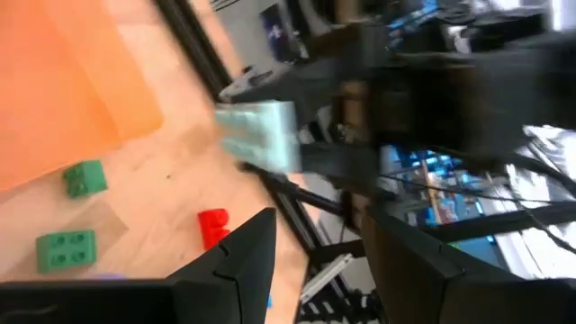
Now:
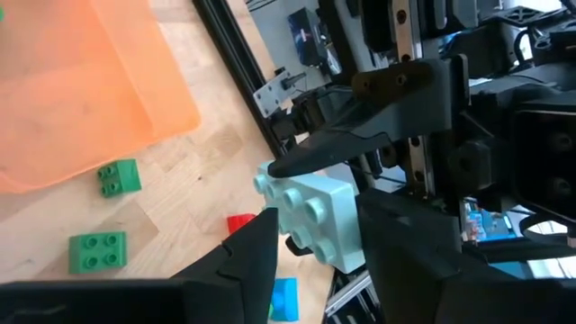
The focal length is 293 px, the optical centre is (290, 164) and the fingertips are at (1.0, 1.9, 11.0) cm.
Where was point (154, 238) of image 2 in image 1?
[123, 235]
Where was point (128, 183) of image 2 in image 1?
[94, 183]
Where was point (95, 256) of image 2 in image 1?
[64, 254]
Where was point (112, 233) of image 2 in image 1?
[80, 232]
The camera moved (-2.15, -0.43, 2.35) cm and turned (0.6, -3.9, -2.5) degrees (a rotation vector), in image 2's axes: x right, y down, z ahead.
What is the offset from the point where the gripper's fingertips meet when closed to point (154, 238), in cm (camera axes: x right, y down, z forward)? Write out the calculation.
In image 1: (123, 235)
Lens distortion: small
Without the rotation = (123, 235) rotated by (-0.6, 3.9, 2.5) degrees = (145, 229)
Disparity in x = 145 - 154 = -9 px, too small to triangulate
Estimated depth ≈ 31.7 cm
Right of the camera ≈ -14.9 cm
Down from the camera ≈ 8.0 cm
Offset = (right, down, depth) - fingertips = (-14.9, 8.0, 31.7) - (1.0, 1.9, 11.0) = (-15.9, 6.1, 20.7) cm
If I closed now, would that point be between the fingertips? no
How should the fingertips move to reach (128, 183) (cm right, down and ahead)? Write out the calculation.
In image 1: (94, 183)
Lens distortion: small
Without the rotation = (94, 183) rotated by (-0.6, 3.9, 2.5) degrees = (121, 177)
Disparity in x = 121 - 128 = -7 px, too small to triangulate
Estimated depth ≈ 27.5 cm
Right of the camera ≈ -15.4 cm
Down from the camera ≈ 1.7 cm
Offset = (right, down, depth) - fingertips = (-15.4, 1.7, 27.5) - (1.0, 1.9, 11.0) = (-16.4, -0.2, 16.5) cm
If I closed now, would that point be between the fingertips? no
